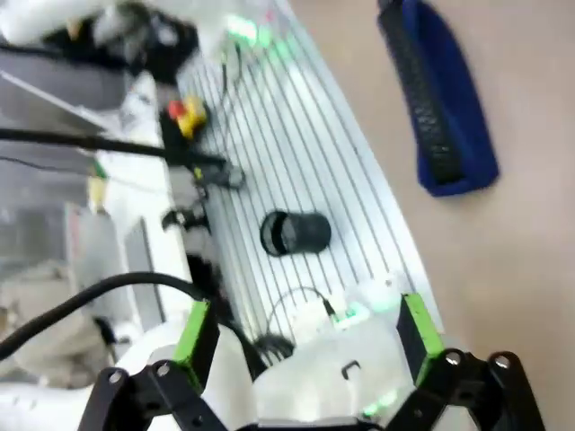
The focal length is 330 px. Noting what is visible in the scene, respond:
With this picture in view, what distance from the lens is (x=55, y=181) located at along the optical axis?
2.29m

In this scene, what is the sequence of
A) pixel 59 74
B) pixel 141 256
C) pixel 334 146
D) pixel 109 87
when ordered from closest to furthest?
pixel 334 146 → pixel 141 256 → pixel 59 74 → pixel 109 87

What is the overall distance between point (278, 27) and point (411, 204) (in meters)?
0.56

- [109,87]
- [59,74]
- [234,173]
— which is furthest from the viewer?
[109,87]

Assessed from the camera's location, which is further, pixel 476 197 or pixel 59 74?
pixel 59 74

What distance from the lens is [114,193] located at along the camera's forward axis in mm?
1017

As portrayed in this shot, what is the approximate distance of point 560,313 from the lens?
0.754 ft

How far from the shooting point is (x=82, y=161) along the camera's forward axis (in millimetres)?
2451

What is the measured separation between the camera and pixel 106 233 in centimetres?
96.0

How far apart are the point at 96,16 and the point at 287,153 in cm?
239.1

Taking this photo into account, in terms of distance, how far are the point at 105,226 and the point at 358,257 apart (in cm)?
83.7

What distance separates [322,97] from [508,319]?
0.49 meters

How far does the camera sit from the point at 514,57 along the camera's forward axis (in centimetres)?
25.7

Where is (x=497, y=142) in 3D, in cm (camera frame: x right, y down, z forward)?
(21.2, -8.1, 27.9)

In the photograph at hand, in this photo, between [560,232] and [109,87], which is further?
[109,87]

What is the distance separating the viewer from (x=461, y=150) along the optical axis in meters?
0.24

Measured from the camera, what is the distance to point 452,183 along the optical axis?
0.833 feet

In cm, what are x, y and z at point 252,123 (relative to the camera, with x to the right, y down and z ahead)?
(-7.8, -22.5, 72.1)

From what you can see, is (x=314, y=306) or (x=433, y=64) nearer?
(x=433, y=64)

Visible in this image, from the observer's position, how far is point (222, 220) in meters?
0.78

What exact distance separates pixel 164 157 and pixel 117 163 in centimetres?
63.5

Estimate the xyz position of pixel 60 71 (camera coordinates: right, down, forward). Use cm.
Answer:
(-240.5, -160.5, 262.7)

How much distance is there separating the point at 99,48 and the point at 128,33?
1.063 ft
